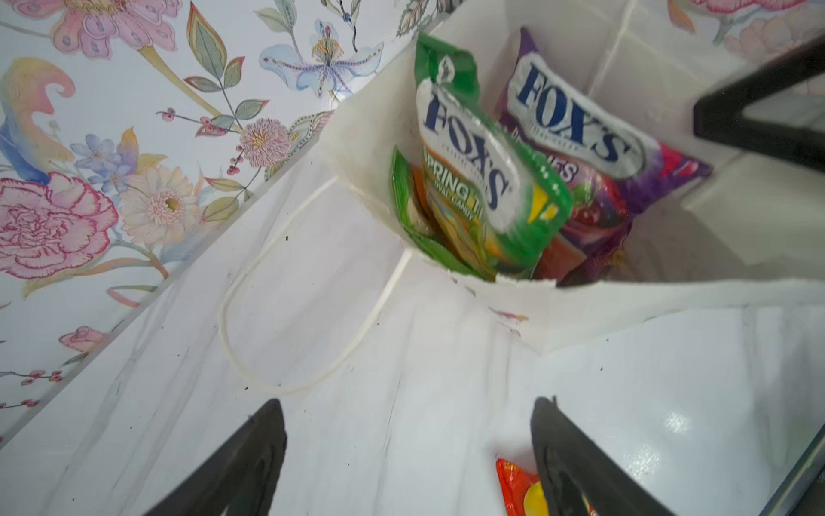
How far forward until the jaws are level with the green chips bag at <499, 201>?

The forward offset of the green chips bag at <499, 201> from the gripper's fingertips along the gripper's axis is 79 millimeters.

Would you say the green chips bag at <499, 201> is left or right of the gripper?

The green chips bag at <499, 201> lies to the gripper's right.

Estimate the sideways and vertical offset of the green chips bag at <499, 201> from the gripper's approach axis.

In the gripper frame, pointing the fingers straight at the green chips bag at <499, 201> calls for a shift of 46 millimeters to the right and 43 millimeters up.

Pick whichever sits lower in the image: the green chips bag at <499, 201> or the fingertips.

In the image, the fingertips appear lower than the green chips bag at <499, 201>.

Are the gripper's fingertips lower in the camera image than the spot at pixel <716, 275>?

Yes.

